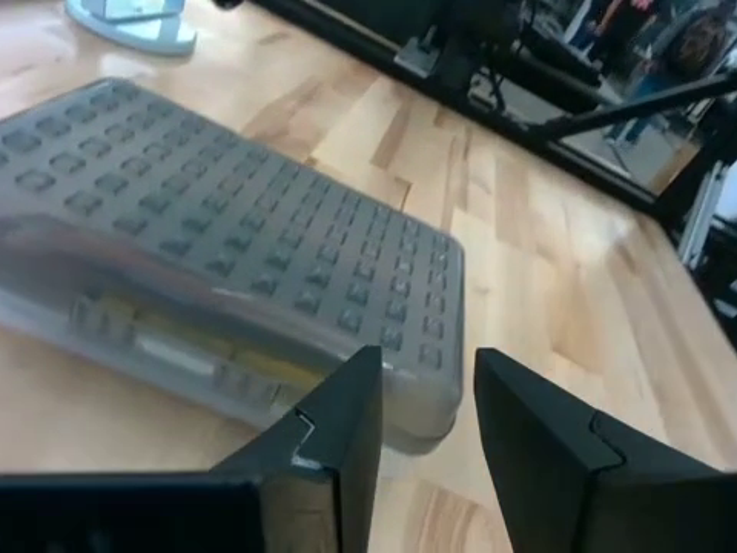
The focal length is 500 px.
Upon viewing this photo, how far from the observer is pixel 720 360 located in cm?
45.0

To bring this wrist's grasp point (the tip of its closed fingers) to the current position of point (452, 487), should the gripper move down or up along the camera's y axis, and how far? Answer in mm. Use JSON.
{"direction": "down", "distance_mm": 75}

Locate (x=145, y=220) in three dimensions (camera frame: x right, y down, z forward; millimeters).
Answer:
(-84, -21, 191)

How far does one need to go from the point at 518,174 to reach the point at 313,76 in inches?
10.49

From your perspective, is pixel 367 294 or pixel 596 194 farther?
pixel 596 194

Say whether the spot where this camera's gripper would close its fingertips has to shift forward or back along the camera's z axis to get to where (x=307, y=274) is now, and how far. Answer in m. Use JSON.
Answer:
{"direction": "forward", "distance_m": 0.095}

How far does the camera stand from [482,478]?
232 mm

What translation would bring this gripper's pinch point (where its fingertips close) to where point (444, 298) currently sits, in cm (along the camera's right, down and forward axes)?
(2.1, -1.0, 11.7)

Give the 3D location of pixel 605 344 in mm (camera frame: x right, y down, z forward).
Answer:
(186, 53, 381)

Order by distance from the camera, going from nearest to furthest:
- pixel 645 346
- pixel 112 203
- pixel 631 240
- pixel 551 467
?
pixel 551 467 < pixel 112 203 < pixel 645 346 < pixel 631 240

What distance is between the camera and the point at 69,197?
183 mm

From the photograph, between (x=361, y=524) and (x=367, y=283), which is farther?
(x=367, y=283)

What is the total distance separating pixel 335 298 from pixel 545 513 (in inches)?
5.42

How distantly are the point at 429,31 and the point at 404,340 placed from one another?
694 mm

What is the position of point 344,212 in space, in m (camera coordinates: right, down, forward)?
(-0.012, -0.032, 0.252)

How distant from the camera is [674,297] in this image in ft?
1.71

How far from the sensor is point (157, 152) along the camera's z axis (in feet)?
0.74

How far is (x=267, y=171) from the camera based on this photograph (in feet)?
0.82

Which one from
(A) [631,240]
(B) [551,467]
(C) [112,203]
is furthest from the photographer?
(A) [631,240]

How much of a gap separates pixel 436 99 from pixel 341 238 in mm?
517

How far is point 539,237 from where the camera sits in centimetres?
48.4

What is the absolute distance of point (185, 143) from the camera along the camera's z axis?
23.9cm

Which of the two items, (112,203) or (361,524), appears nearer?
(361,524)

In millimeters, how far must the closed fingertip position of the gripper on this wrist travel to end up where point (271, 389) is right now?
101

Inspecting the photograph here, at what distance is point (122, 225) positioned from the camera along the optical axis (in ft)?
0.60

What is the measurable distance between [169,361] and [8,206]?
0.07 meters

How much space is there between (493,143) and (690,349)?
350 millimetres
